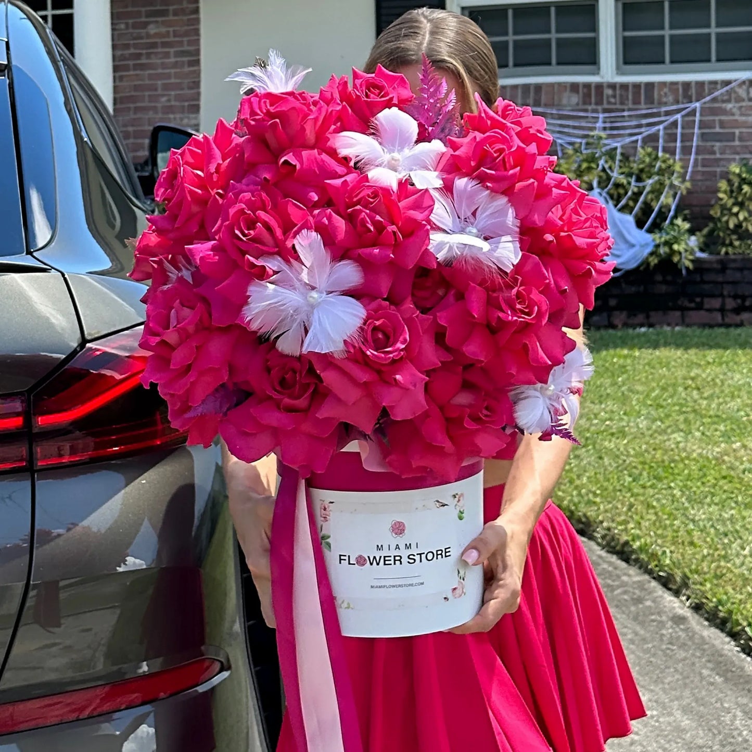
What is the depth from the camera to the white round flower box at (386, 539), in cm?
130.2
